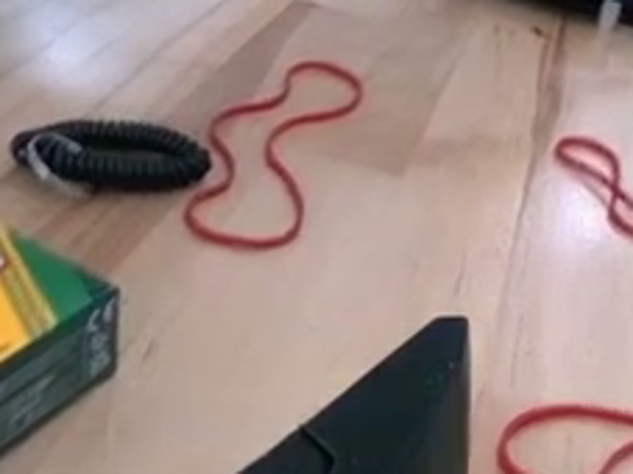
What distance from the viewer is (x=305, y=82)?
0.400 m

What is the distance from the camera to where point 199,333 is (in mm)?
260

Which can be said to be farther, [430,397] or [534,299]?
[534,299]

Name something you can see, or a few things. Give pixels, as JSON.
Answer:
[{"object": "red rubber band", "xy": [589, 444]}]

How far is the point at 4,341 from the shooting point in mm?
208

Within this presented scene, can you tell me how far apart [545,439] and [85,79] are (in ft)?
0.752

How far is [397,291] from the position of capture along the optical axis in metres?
0.287

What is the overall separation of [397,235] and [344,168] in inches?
1.77

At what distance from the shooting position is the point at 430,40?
466 millimetres

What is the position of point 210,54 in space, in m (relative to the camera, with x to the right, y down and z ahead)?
(-0.044, -0.080, 0.409)

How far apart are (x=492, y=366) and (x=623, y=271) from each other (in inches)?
3.23

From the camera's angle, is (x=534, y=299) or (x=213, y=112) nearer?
(x=534, y=299)

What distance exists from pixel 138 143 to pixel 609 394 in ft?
0.582

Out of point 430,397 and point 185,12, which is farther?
point 185,12

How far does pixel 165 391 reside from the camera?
24.1 centimetres

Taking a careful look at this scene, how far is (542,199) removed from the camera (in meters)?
0.348

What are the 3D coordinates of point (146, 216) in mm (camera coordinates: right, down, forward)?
(-52, -7, 302)

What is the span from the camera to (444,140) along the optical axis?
37.6 centimetres
